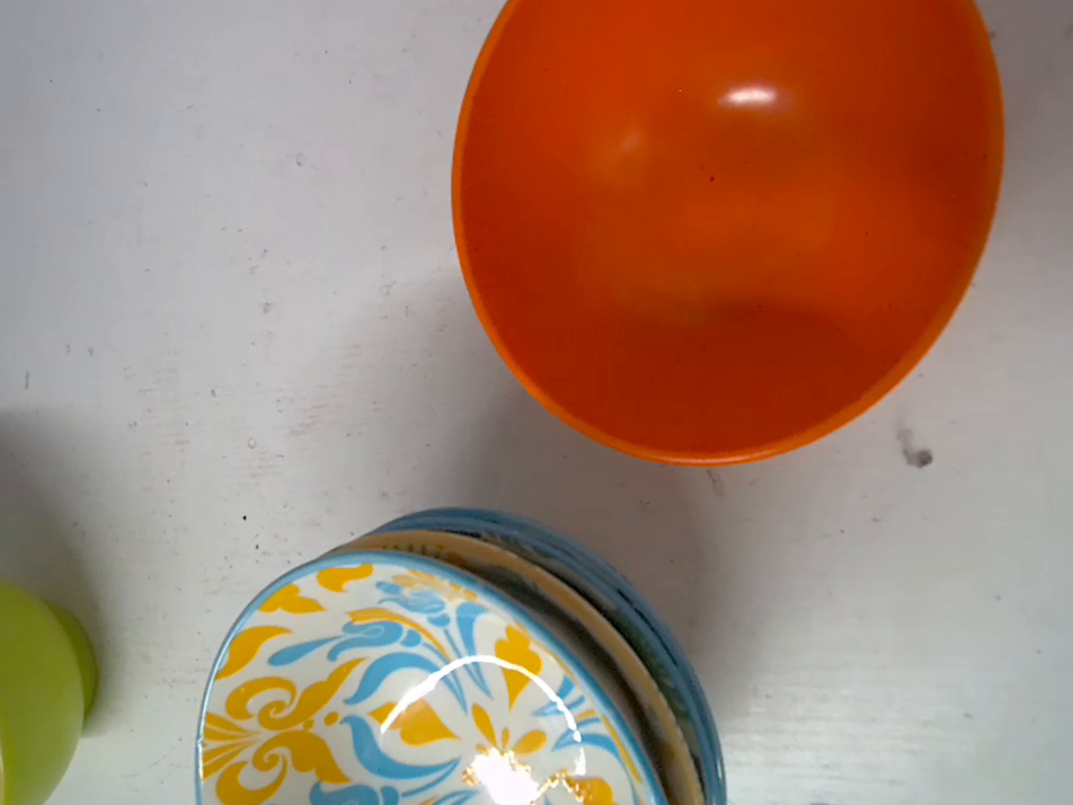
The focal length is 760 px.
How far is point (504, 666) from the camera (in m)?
0.198
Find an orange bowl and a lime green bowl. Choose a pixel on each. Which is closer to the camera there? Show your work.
Orange bowl: at (730, 133), depth ~ 19.6 cm
Lime green bowl: at (24, 640), depth ~ 29.2 cm
Compare the depths: 19.6 < 29.2
Closer to the camera: orange bowl
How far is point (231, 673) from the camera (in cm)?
17.9
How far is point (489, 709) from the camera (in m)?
0.201
